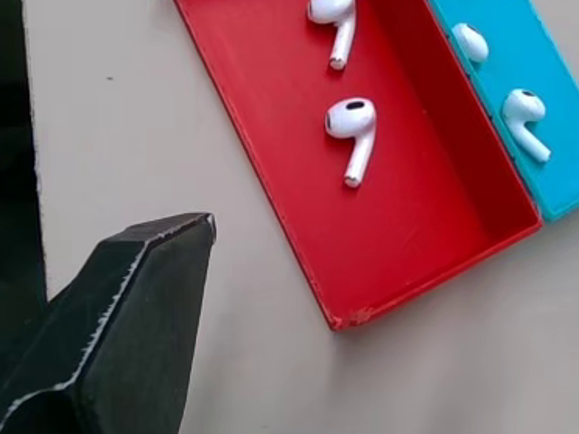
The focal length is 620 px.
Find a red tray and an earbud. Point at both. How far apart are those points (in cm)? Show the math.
Red tray: pixel (441, 201), depth ≈ 22.5 cm
Earbud: pixel (350, 117), depth ≈ 21.3 cm
Gap across the image ≈ 4.4 cm
Depth gap = 22.5 - 21.3 = 1.2 cm
Distance = √(gap across the image² + depth gap²) = √(4.4² + 1.2²) = 4.6 cm
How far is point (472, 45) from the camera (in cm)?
24.2
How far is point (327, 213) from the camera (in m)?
0.209
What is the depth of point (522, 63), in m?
0.257
